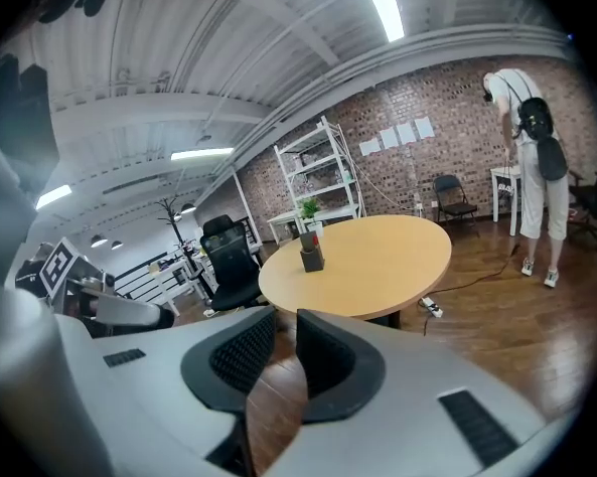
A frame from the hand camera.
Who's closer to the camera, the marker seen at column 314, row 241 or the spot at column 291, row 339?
The marker seen at column 314, row 241 is closer to the camera.

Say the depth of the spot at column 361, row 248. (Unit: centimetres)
The spot at column 361, row 248 sits about 70.3 cm away.

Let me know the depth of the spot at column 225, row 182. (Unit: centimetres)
Around 444.1 cm.

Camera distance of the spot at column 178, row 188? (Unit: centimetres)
It's about 397.7 cm away.

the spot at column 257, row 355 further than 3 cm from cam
yes

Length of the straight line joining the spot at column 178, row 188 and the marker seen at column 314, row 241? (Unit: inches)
Best guess: 212.0 in.

